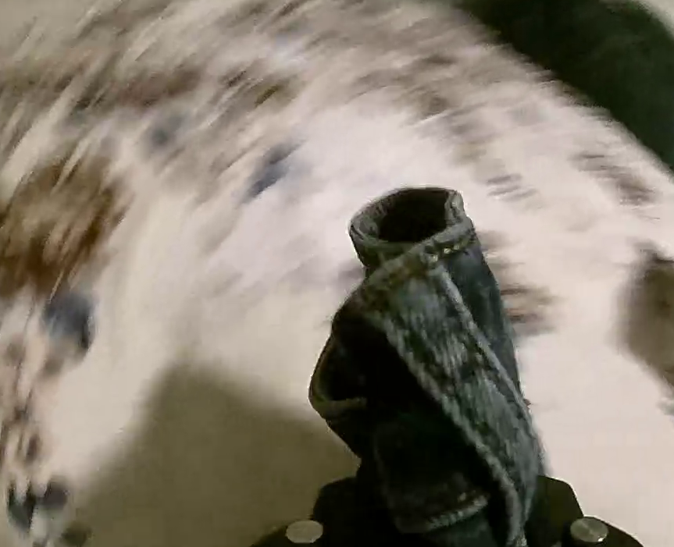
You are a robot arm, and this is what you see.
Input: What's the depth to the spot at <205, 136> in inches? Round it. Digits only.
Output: 18
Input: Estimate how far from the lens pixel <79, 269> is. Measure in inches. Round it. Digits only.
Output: 12
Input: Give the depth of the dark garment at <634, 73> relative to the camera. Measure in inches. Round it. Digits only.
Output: 39
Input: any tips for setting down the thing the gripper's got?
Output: Lower it onto a clear spot and open the jaws slowly so it doesn't unroll or snag.
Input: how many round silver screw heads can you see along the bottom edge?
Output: two of them
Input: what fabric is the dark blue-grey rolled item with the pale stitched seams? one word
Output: Denim
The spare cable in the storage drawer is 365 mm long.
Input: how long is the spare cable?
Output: The spare cable is 365 mm long.
